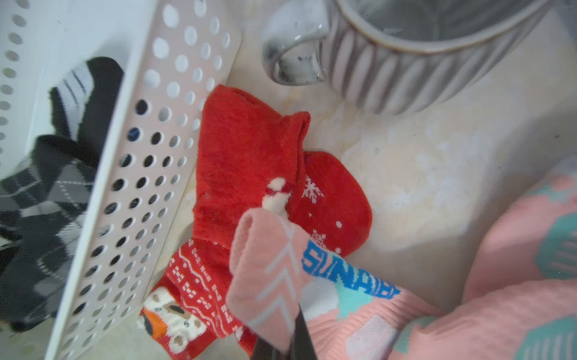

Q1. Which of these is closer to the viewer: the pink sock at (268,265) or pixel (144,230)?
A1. I'd say the pink sock at (268,265).

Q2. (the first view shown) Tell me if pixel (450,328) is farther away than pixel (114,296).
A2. No

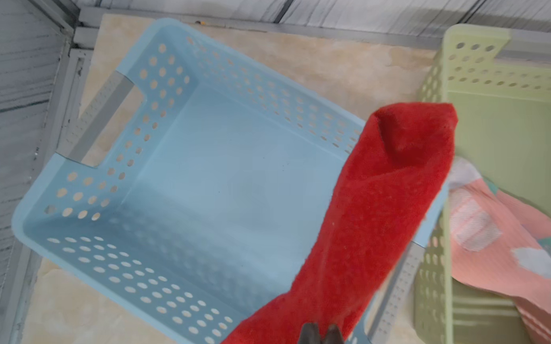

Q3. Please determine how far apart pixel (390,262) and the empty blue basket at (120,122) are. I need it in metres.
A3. Close to 0.300 m.

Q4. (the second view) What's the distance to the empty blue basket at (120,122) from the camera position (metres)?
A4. 0.300 m, roughly.

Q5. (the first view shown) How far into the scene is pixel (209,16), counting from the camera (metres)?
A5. That's 0.116 m.

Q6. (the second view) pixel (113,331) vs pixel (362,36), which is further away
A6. Pixel (362,36) is further away.

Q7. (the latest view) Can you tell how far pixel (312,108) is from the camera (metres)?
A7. Around 0.244 m.

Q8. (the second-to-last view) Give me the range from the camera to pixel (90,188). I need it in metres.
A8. That's 0.160 m.

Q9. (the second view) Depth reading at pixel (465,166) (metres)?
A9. The depth is 0.256 m.

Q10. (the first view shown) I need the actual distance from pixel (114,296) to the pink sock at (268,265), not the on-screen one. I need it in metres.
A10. It's about 0.157 m.

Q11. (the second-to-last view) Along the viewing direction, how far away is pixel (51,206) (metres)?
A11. Around 0.159 m.

